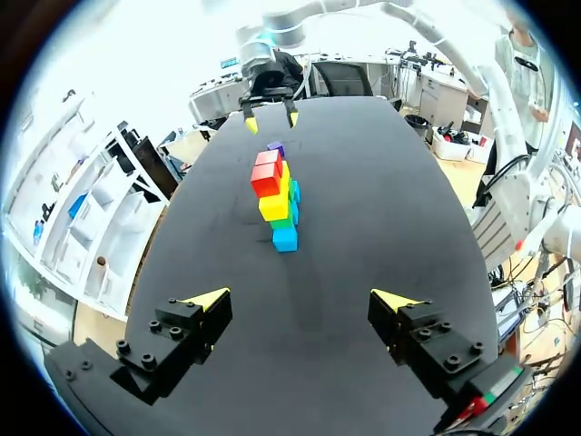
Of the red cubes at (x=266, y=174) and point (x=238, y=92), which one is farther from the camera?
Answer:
point (x=238, y=92)
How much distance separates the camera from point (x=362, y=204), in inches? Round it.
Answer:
13in
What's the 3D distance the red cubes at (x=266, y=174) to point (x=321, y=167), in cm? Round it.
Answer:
21cm
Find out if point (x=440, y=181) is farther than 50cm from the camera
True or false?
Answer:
false
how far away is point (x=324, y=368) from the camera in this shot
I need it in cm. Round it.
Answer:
18cm
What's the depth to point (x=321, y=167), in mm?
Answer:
398mm
